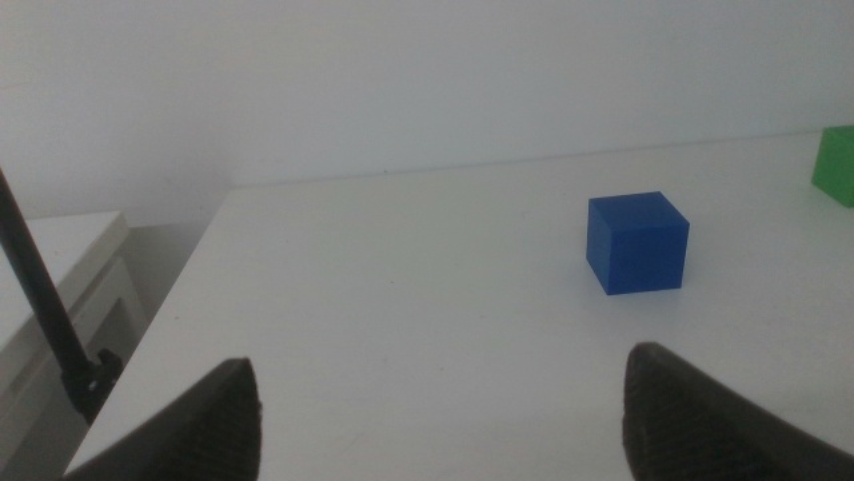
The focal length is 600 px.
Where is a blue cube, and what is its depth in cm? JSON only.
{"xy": [635, 222], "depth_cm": 38.3}
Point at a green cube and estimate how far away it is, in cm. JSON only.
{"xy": [834, 162], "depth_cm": 48.5}
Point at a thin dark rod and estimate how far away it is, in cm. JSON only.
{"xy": [19, 246], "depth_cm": 40.3}
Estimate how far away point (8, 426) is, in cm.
42.2
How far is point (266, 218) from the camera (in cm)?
56.6
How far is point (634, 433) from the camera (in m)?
0.114
